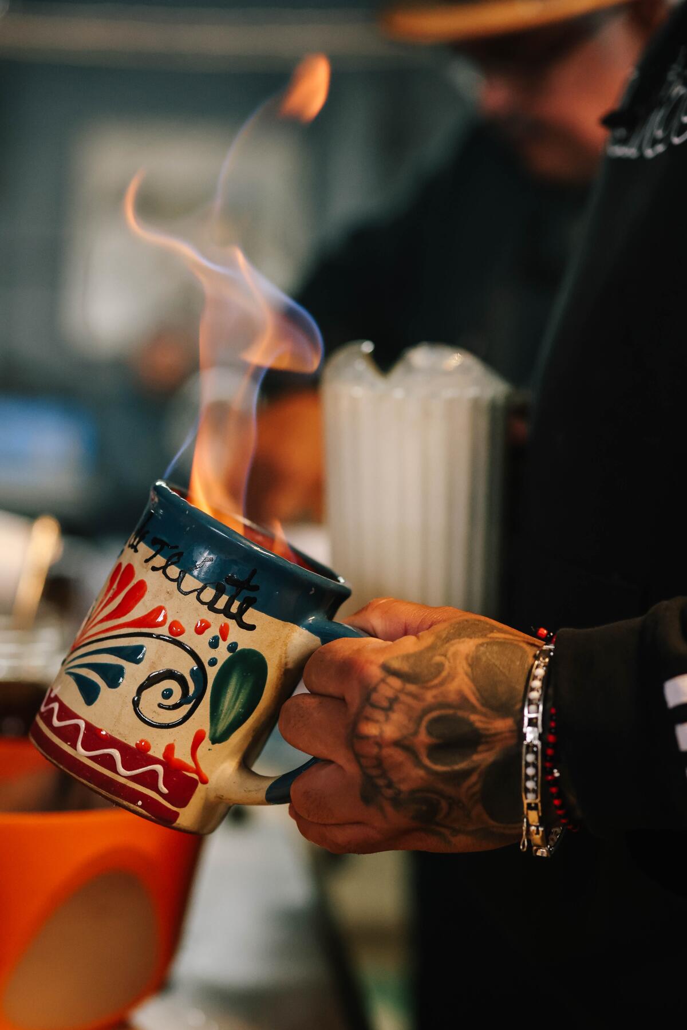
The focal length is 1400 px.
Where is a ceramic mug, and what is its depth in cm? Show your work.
Pixel: (189, 667)
Endpoints: (121, 804), (256, 528)
Span in the image = sqrt((256 - 121)**2 + (804 - 528)**2) = 307 px
True span ~ 11.0 cm
Distance = focal length * true span / span in the image = 1400 * 11.0 / 307 = 50.2 cm
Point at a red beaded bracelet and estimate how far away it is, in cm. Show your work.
Pixel: (551, 752)
Endpoints: (541, 626), (561, 824)
Span in the image = sqrt((561 - 541)**2 + (824 - 626)**2) = 199 px
True span ~ 6.7 cm
Distance = focal length * true span / span in the image = 1400 * 6.7 / 199 = 47.1 cm
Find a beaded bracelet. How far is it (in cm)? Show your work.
Pixel: (535, 762)
Endpoints: (537, 653), (539, 857)
Span in the image = sqrt((539 - 537)**2 + (857 - 653)**2) = 204 px
True span ~ 6.8 cm
Distance = focal length * true span / span in the image = 1400 * 6.8 / 204 = 46.7 cm
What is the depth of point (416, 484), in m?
0.633
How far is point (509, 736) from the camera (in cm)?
47.0
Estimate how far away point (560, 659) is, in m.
0.467
